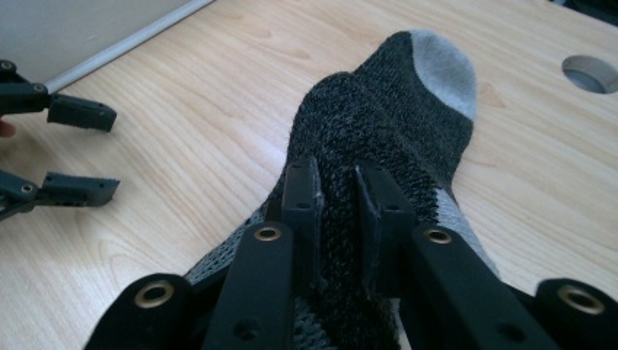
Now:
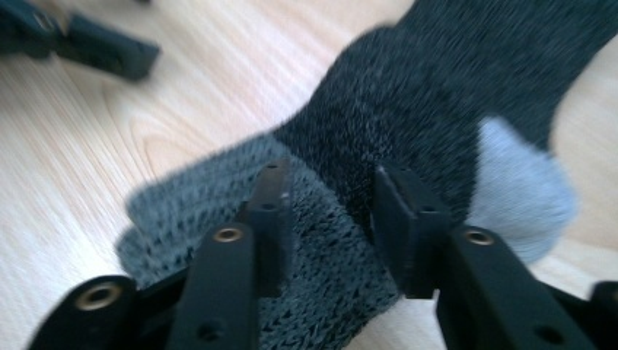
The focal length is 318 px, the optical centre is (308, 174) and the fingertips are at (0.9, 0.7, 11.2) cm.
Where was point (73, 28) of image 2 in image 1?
[47, 184]
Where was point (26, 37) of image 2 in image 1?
[17, 201]
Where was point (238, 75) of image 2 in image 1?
[183, 192]
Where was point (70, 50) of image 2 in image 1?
[48, 200]
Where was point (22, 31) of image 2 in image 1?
[14, 200]
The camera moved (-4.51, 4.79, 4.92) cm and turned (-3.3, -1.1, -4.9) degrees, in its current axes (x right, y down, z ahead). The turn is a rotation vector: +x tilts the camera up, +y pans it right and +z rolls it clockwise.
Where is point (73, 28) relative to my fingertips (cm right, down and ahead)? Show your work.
Same point in image 1: (47, 184)
Lens distortion: small
With the camera's turn undone = (47, 184) rotated by (3.3, 1.1, 4.9) degrees = (57, 144)
Shift in y = 144 - 28 = 116 px
Pixels from centre = 144 - 174 = -30 px
Depth = (focal length * move down - pixels from centre * move ahead) / shift = (318 * 4.79 - (-30) * 4.92) / 116 = (1523.22 - (-147.6)) / 116 = 1670.82 / 116 = 14.4 cm
Right of the camera: about -10.8 cm
Down from the camera: about -6.7 cm
From the fingertips = (right, down, depth) - fingertips = (-10.8, -6.7, 14.4) - (0.9, 0.7, 11.2) = (-11.7, -7.4, 3.2) cm
Between the fingers? no
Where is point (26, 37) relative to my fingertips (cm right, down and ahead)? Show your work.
Same point in image 1: (17, 201)
Lens distortion: small
With the camera's turn undone = (17, 201) rotated by (3.3, 1.1, 4.9) degrees = (28, 158)
Shift in y = 158 - 37 = 121 px
Pixels from centre = 158 - 174 = -16 px
Depth = (focal length * move down - pixels from centre * move ahead) / shift = (318 * 4.79 - (-16) * 4.92) / 121 = (1523.22 - (-78.72)) / 121 = 1601.94 / 121 = 13.2 cm
Right of the camera = (x - centre x) * depth / focal length = (26 - 308) * 13.2 / 318 = -11.7 cm
Down from the camera = (y - centre y) * depth / focal length = (37 - 174) * 13.2 / 318 = -5.7 cm
From the fingertips = (right, down, depth) - fingertips = (-11.7, -5.7, 13.2) - (0.9, 0.7, 11.2) = (-12.6, -6.4, 2.0) cm
Between the fingers? no
